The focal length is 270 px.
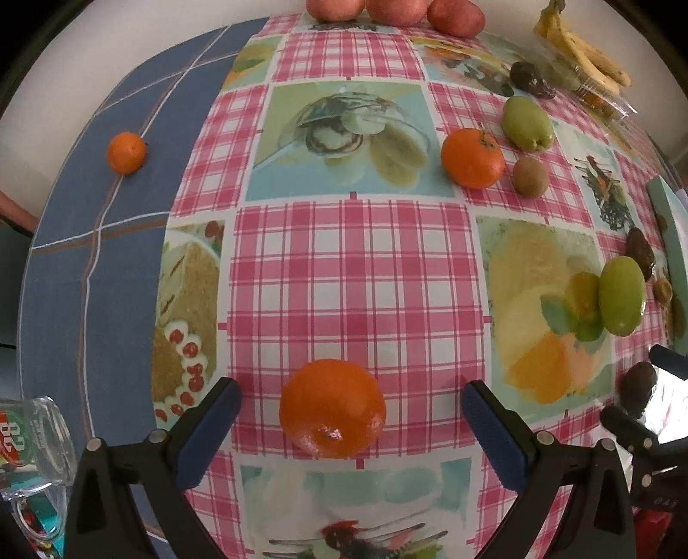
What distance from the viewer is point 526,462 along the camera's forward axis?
5.3 centimetres

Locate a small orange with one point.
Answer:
(126, 152)

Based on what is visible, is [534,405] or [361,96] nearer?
[534,405]

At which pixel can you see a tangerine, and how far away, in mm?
[471,158], 107 mm

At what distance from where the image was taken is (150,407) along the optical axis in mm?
106

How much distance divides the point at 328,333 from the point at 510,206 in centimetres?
12.8

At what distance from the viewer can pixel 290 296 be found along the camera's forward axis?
11.8cm

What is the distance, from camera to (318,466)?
0.104 meters

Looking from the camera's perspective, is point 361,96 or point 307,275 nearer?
point 307,275

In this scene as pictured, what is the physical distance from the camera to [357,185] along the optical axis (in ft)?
0.425

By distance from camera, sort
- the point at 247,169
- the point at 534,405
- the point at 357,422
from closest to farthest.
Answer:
the point at 357,422
the point at 534,405
the point at 247,169

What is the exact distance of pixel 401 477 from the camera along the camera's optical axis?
0.102 m

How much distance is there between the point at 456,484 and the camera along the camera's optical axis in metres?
0.100

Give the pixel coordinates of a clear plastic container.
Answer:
(34, 447)

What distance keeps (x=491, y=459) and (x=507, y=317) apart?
72mm

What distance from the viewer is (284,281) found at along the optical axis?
0.392 ft

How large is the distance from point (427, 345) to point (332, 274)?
5.4 cm

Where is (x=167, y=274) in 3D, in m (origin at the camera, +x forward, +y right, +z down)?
(0.120, -0.100, -0.016)

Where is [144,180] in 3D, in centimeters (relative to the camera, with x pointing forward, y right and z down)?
(13.4, -14.9, -8.9)

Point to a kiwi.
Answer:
[531, 176]

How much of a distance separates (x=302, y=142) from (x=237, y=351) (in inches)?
4.85
